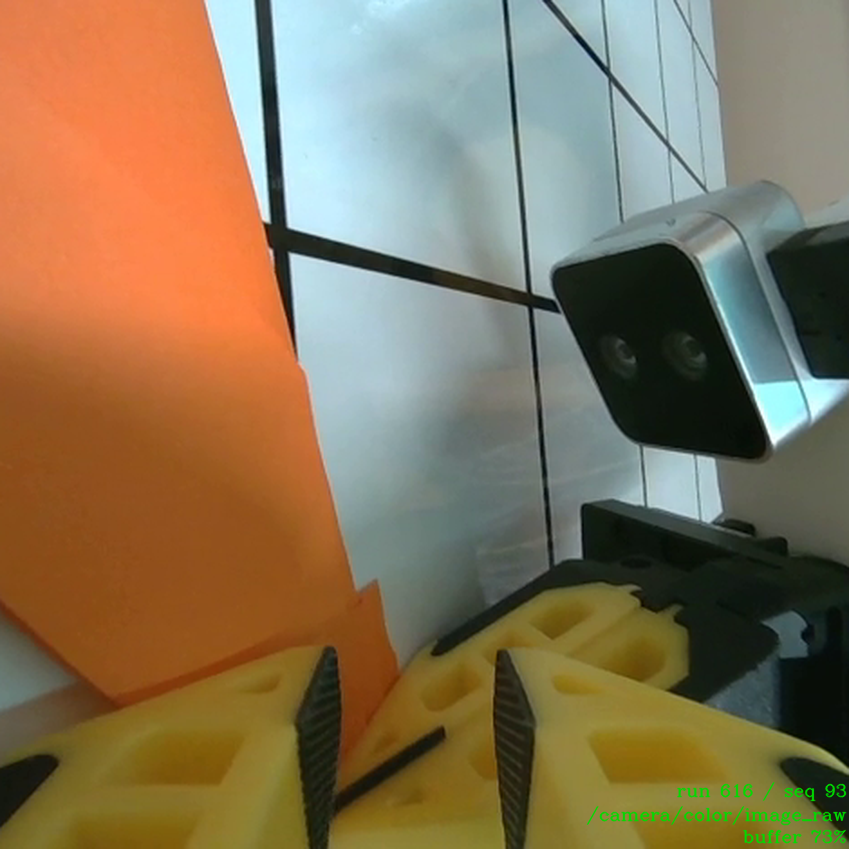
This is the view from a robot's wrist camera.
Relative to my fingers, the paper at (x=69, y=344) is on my left.
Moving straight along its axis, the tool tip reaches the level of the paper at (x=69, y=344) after 0.3 in.
